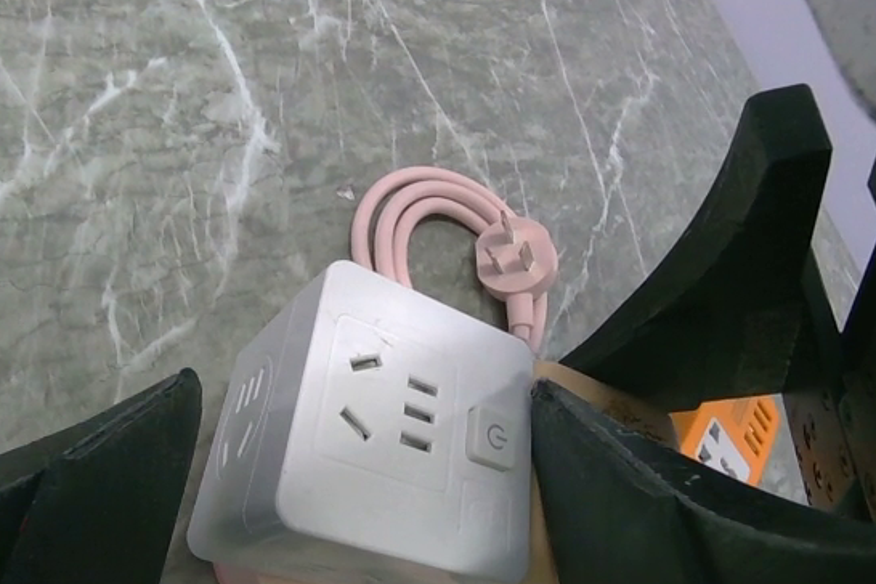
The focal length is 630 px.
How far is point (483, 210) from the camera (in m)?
0.300
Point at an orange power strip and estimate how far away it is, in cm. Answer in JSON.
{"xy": [730, 433], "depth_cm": 31.0}
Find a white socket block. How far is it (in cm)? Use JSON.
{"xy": [369, 469], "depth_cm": 12.1}
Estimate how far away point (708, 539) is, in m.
0.067
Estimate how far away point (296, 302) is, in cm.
14.4
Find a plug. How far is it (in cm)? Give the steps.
Position in the image: (515, 255)
Endpoints: (477, 258), (548, 288)
Span in pixels = √((548 − 477)² + (288 − 258)²) = 77 px
Actual span ≈ 3.4 cm
Distance = focal length × actual span / span in pixels = 630 × 3.4 / 77 = 27.8 cm
